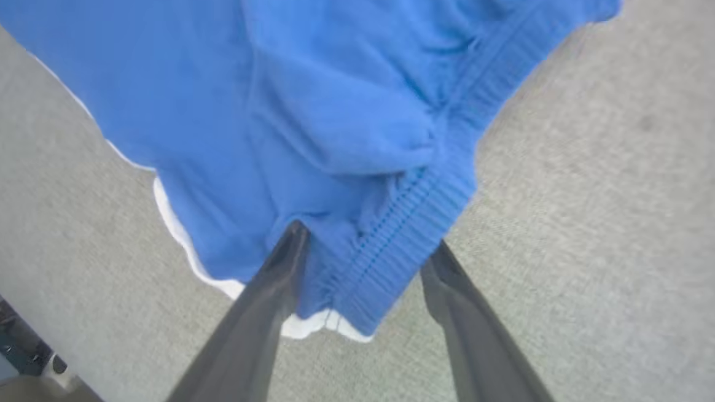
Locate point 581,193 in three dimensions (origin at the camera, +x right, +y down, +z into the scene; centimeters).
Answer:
(9.7, -0.3, 13.2)

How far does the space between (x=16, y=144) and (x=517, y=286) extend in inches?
10.48

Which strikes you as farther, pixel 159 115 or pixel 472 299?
pixel 159 115

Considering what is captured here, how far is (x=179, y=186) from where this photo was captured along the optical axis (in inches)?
5.09

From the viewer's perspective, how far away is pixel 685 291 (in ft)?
0.409

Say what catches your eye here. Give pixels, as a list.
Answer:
- gathered waistband (411, 221)

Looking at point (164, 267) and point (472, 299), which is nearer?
point (472, 299)

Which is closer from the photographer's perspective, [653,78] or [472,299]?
[472,299]

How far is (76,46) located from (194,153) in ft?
0.317

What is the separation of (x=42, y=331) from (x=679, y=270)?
30.4 centimetres

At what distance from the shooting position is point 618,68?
0.464ft

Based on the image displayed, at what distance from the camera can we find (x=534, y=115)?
13.8cm

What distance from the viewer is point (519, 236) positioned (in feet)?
0.433

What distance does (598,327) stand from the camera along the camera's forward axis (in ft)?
0.413

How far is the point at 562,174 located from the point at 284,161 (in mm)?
119

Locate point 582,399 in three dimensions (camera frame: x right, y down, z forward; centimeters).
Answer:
(9.3, 8.2, 12.4)

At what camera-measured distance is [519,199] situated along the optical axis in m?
0.134

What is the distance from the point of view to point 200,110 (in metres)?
0.132
